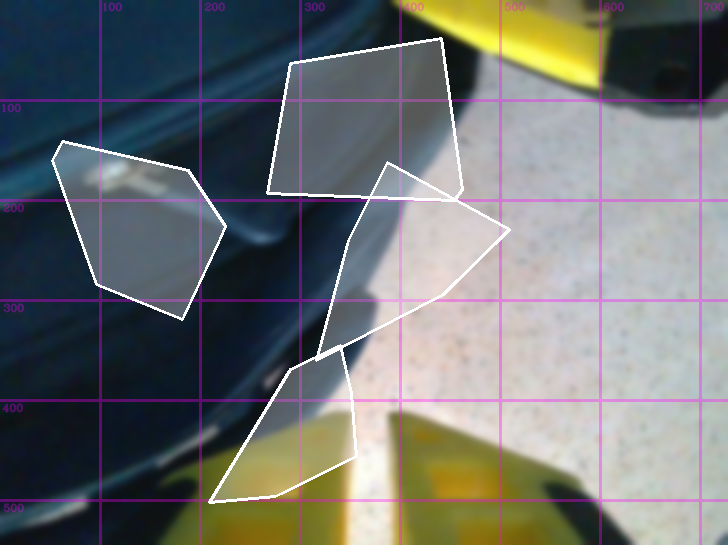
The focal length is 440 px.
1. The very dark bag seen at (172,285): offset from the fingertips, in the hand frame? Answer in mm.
left by 54 mm, up by 15 mm, forward by 36 mm
